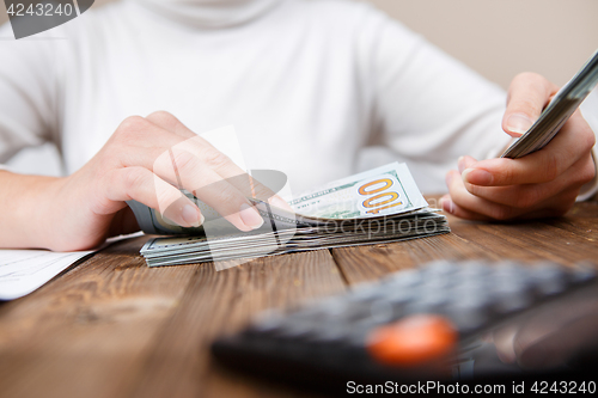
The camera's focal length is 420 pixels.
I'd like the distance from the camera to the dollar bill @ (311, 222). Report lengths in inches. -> 8.0 inches.
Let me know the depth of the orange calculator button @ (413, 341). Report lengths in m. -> Looks like 0.105 meters.
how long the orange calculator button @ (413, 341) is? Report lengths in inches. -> About 0.9 inches, I think.
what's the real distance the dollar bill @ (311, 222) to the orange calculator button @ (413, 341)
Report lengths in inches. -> Estimated: 4.0 inches.
